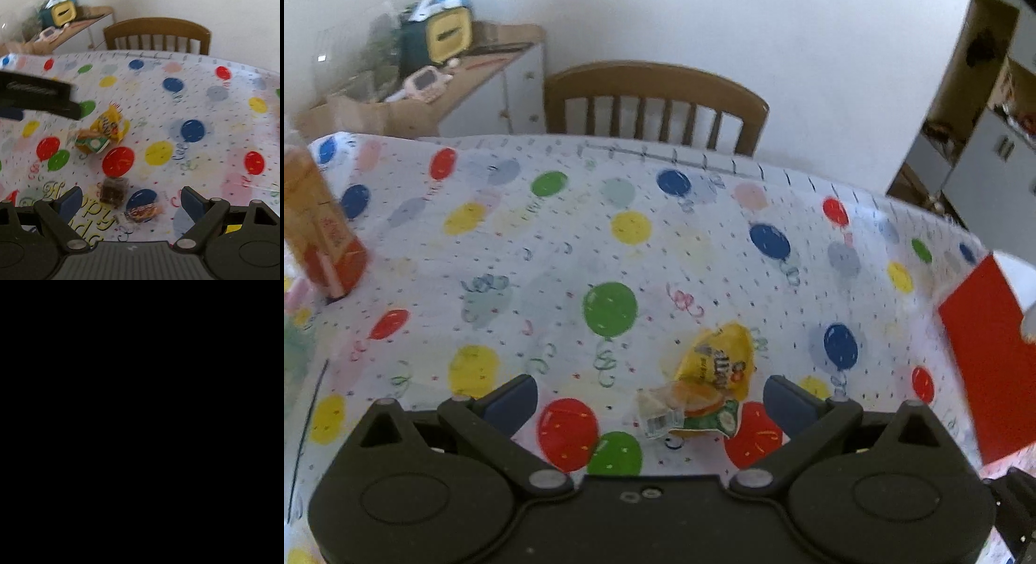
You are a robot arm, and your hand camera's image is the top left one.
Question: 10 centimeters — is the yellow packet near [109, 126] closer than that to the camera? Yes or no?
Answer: no

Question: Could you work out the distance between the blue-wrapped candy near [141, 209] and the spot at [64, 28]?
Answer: 92.2 centimeters

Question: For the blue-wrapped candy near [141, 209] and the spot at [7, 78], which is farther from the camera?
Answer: the blue-wrapped candy near [141, 209]

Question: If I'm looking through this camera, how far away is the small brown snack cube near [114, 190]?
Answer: 20.4 centimeters

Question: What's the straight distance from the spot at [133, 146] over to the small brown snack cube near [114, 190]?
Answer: 8.5 centimeters

